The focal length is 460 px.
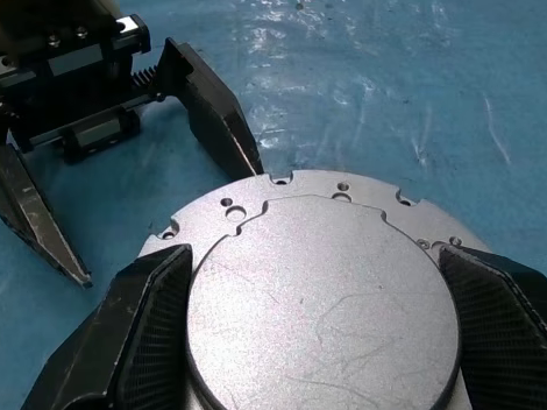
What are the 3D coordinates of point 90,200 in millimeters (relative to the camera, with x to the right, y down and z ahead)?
(-75, -1, 186)

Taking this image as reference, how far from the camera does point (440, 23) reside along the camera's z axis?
0.27m

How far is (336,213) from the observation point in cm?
10.3

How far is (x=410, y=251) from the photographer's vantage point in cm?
9.6

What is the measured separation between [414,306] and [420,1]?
0.25 metres

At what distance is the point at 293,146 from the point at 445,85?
85mm

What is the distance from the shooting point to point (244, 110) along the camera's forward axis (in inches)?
8.58

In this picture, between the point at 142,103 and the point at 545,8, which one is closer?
the point at 142,103

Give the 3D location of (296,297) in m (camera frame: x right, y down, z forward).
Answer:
(0.004, 0.018, 0.089)

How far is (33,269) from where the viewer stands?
16.6 cm

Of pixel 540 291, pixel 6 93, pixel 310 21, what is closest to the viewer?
pixel 540 291

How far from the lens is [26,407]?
60 mm

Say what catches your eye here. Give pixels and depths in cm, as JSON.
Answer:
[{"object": "flat silver lid plate", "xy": [320, 339], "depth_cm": 8.3}]

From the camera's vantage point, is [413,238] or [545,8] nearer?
[413,238]

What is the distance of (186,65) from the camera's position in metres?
0.18

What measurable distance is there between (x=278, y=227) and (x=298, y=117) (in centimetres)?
12.3

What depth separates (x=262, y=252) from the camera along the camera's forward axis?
0.10 m

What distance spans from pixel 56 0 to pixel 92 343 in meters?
0.14
